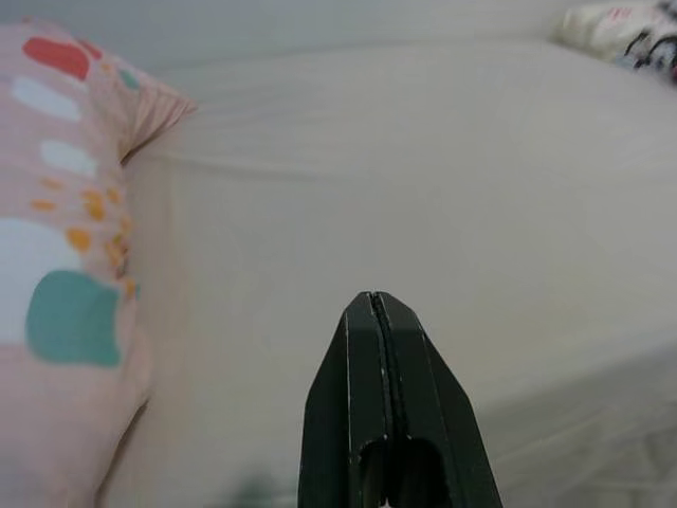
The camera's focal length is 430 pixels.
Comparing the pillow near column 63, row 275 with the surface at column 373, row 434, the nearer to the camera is the surface at column 373, row 434.
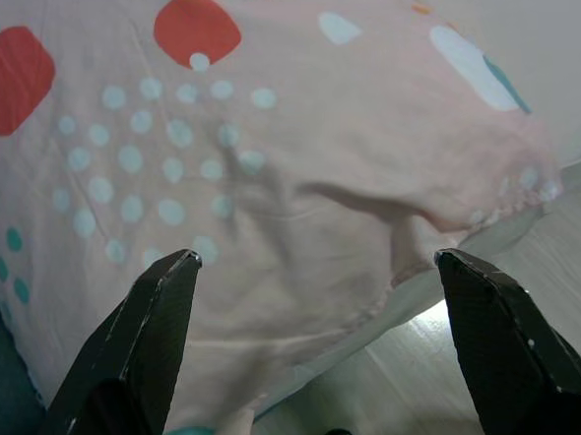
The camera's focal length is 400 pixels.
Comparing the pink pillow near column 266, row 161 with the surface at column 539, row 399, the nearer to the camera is the surface at column 539, row 399.
